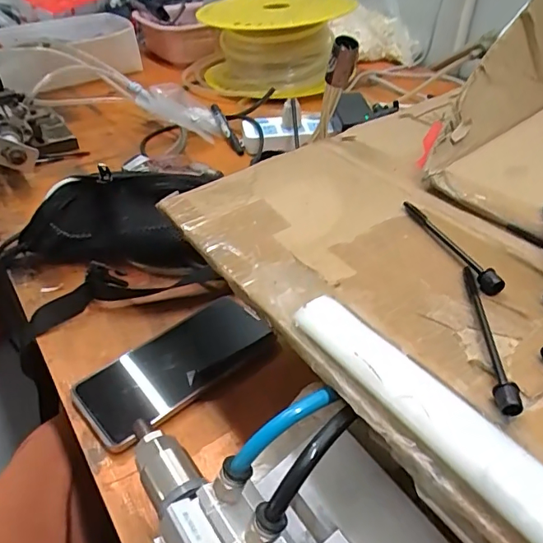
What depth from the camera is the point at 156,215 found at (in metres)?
0.509

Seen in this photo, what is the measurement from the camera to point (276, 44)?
87.1 cm

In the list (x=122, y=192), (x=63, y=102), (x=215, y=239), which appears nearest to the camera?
(x=215, y=239)

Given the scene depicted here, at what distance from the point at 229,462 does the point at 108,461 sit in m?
0.168

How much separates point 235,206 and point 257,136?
0.395m

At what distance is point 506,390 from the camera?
0.213 metres

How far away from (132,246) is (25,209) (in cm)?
21.6

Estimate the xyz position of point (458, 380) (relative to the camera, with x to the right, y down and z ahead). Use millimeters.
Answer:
(88, 51, 229)

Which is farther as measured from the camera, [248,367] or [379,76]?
[379,76]

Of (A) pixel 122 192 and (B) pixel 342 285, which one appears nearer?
(B) pixel 342 285

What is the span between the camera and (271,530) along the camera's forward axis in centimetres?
21.0

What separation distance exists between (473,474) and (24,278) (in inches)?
19.29

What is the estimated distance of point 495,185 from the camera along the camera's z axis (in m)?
0.335

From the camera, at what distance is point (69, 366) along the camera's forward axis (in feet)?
1.397

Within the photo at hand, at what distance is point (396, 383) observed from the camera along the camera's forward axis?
214 mm

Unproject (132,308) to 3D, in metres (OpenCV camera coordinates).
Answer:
(-0.139, 0.037, 0.486)

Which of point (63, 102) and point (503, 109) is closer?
point (503, 109)

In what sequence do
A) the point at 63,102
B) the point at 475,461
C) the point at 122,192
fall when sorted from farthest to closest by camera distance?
the point at 63,102
the point at 122,192
the point at 475,461

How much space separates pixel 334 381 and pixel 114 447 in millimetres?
207

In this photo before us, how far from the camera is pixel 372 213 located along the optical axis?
1.137ft

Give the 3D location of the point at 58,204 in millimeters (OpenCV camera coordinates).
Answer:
(-224, -71, 516)

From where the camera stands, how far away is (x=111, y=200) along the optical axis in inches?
20.33

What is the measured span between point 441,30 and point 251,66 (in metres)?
0.416
